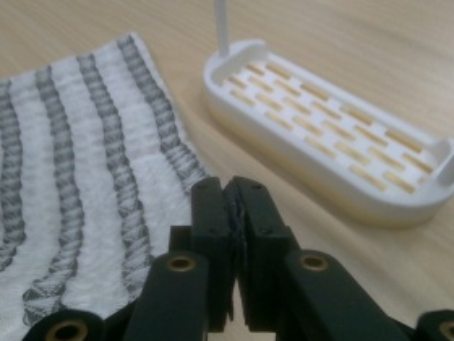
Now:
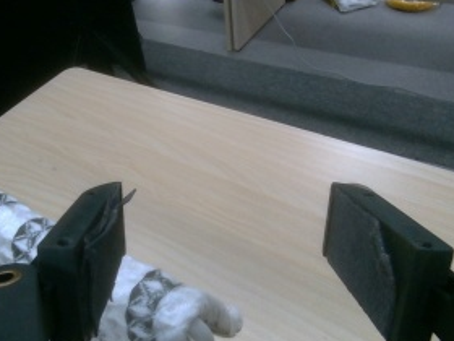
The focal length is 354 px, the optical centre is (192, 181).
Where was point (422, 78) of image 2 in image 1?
out of view
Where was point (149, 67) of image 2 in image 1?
out of view
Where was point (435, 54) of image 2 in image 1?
out of view
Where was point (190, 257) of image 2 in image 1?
[362, 47]
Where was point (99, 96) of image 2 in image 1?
out of view
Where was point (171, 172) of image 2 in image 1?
out of view
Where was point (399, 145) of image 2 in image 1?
out of view
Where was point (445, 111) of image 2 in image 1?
out of view
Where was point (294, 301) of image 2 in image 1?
out of view
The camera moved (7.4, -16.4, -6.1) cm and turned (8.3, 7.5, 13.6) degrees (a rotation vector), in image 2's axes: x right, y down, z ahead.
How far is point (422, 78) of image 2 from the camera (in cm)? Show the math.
In image 1: out of view, so can't triangulate
Depth ≈ 138.5 cm
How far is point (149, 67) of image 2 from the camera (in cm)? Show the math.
In image 1: out of view, so can't triangulate
Depth ≈ 175.3 cm
